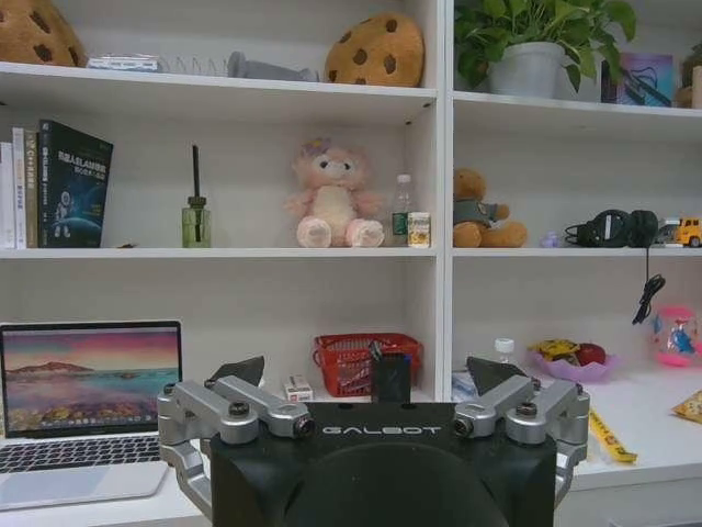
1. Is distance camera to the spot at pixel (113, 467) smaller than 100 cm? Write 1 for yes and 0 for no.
1
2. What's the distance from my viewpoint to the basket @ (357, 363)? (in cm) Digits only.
98.6
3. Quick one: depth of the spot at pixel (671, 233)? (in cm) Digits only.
113.5
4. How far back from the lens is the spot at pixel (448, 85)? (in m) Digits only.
0.926
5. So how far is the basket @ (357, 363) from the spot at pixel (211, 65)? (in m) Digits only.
0.802
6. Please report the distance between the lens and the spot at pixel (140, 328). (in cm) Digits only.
71.4
